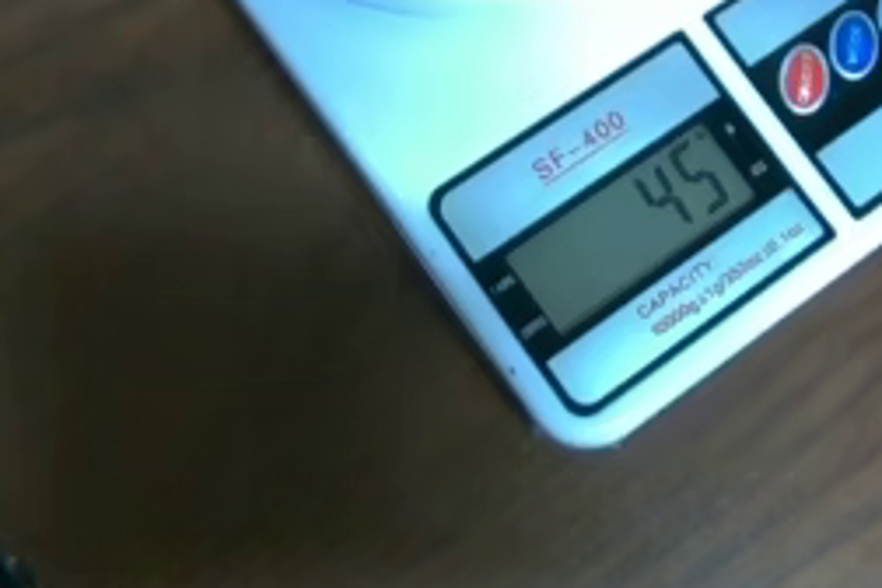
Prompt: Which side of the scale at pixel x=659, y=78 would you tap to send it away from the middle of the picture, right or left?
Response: left

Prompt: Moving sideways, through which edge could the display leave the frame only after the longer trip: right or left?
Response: left

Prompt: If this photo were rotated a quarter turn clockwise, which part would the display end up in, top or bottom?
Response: bottom

